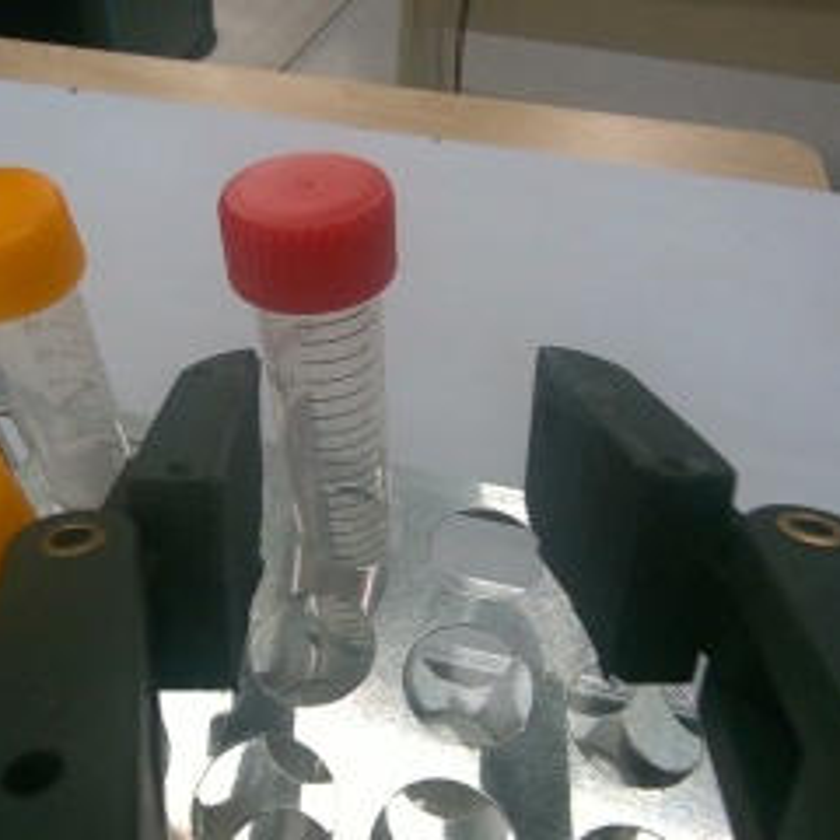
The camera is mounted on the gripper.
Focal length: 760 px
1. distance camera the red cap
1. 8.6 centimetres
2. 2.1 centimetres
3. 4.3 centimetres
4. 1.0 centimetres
1
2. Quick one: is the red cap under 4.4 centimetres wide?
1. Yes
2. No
1
